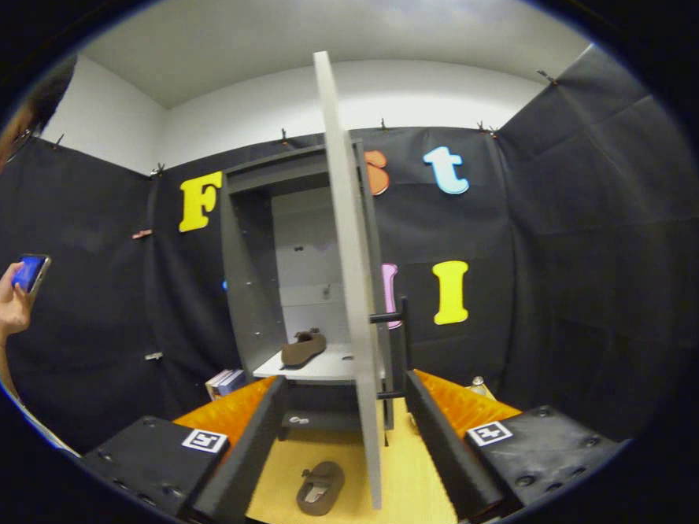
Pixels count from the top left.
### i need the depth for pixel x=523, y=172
83.5 cm

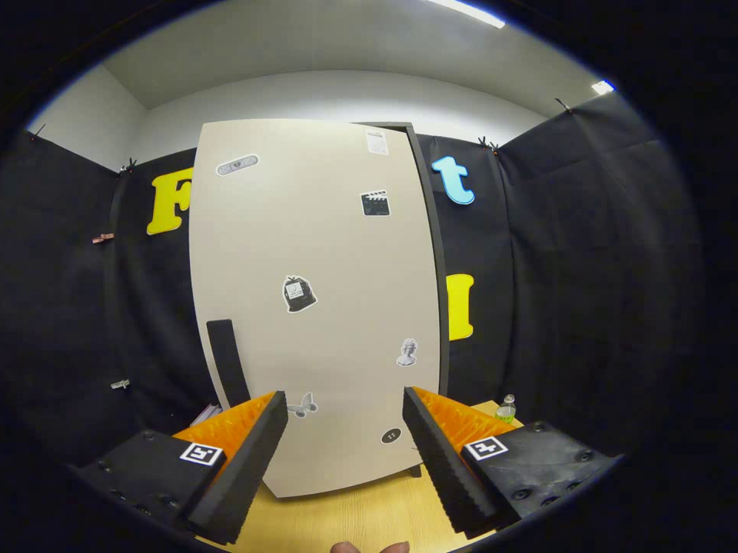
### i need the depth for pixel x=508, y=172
94.8 cm

